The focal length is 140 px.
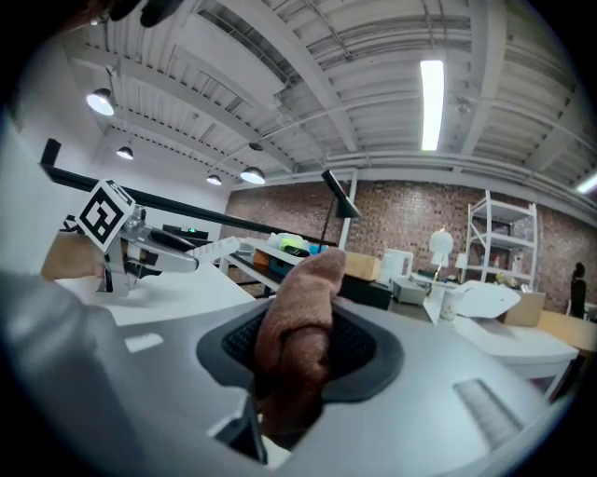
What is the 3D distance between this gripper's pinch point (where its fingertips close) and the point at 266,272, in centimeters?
53.6

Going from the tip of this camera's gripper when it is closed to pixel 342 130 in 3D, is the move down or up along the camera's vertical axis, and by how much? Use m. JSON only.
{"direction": "up", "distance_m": 1.635}

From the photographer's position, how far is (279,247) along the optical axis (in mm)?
709

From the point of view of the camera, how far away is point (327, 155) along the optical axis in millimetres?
2598

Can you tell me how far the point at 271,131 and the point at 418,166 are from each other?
9.649 feet

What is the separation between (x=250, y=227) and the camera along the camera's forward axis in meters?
1.194

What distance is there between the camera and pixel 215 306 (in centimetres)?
23.0

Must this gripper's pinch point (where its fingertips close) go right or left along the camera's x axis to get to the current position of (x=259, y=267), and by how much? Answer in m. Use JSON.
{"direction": "left", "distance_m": 0.187}

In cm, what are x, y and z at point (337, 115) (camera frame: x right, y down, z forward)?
(51.3, -164.1, 159.3)

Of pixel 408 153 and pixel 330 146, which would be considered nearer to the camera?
pixel 408 153

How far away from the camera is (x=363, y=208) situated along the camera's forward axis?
98.84 inches

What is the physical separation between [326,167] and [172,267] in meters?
3.246

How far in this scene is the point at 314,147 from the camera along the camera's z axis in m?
2.623

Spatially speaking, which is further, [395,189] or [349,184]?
[349,184]

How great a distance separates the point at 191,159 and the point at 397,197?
6451mm

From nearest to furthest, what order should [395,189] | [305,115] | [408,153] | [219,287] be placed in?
1. [219,287]
2. [408,153]
3. [305,115]
4. [395,189]

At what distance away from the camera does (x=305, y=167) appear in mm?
3575

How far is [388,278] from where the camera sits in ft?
2.153

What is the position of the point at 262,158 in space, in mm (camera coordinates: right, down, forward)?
(-1094, -2136, 3732)

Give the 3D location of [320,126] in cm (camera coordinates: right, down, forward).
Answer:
(35.2, -187.5, 212.3)

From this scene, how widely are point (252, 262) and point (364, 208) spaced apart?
2.384m

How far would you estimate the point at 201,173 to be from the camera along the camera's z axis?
178.02 inches

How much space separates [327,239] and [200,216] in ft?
7.770

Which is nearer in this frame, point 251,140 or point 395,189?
point 395,189

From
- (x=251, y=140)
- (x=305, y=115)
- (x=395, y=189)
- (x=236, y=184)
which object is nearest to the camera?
(x=305, y=115)

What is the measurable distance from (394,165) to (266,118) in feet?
8.444

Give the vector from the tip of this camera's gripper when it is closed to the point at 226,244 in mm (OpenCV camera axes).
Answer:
(-124, -32, 124)
